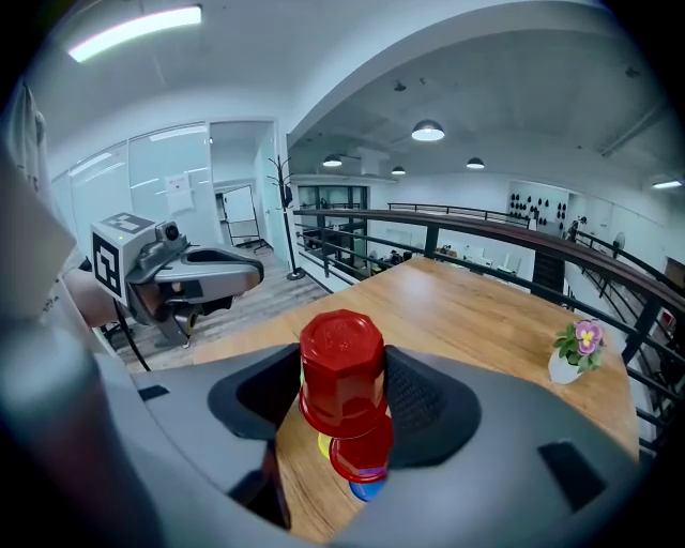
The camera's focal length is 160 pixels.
Prompt: Give me the range from the camera to the spot at pixel x=308, y=271. A rough figure will do.
Response: 2.4 m

Prompt: Give me the depth of the spot at pixel x=270, y=192. A rough figure will do.
Response: 2.4 m

Prompt: which is deeper the railing at pixel x=482, y=230 or the spot at pixel x=398, y=413
Response: The railing at pixel x=482, y=230

Prompt: Can you tell me whether the spot at pixel x=243, y=154 or the spot at pixel x=301, y=288 is closer to the camera?
Response: The spot at pixel x=301, y=288

